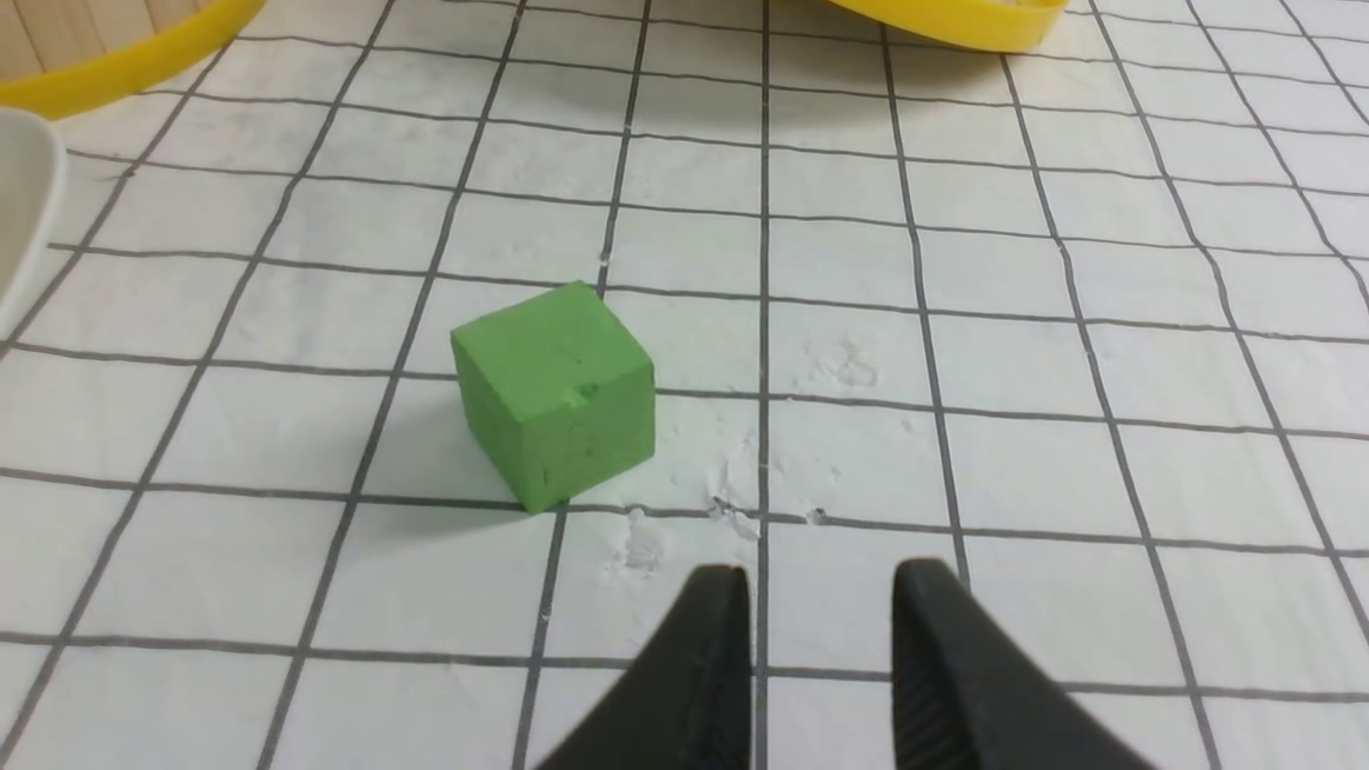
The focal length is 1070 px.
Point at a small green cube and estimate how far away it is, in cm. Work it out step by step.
Location: (551, 362)
Endpoints: (516, 305), (603, 480)
Apparent span = √((603 − 516)² + (480 − 305)²) = 195 px
True span ≈ 4.6 cm
Depth = focal length × true span / apparent span = 1070 × 4.6 / 195 = 25.2 cm
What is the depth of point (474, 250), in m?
0.317
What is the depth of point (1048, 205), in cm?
36.2
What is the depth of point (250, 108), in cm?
35.5
